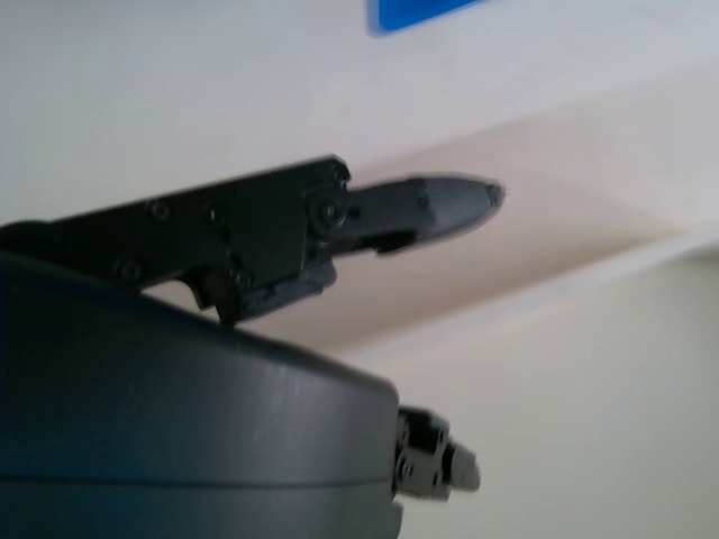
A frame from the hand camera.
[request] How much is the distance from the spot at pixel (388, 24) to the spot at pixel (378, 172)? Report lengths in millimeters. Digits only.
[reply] 388
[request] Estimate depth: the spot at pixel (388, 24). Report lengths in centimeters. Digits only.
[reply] 23.3
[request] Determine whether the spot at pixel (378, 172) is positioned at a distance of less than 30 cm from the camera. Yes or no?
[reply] no
